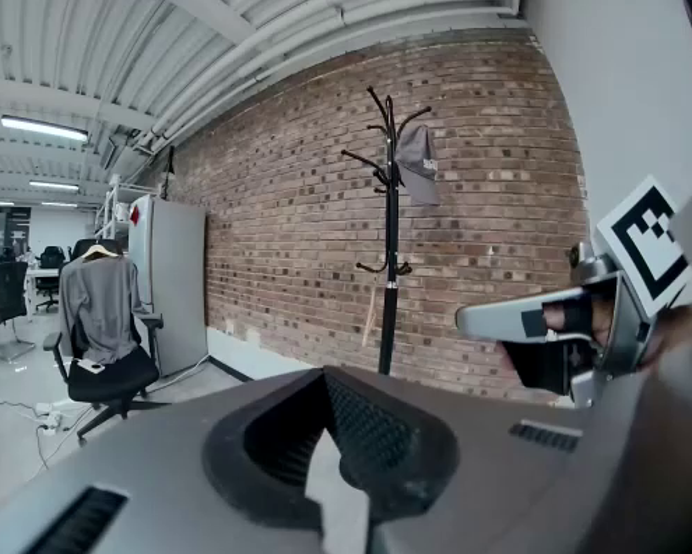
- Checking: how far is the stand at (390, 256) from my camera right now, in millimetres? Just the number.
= 833
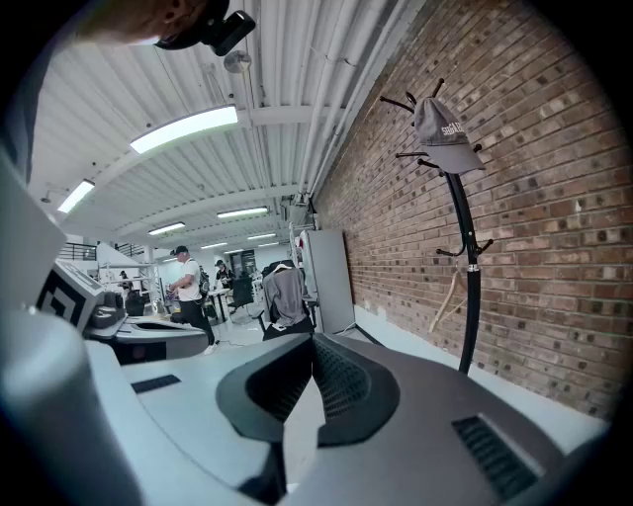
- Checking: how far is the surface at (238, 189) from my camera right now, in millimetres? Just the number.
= 3022
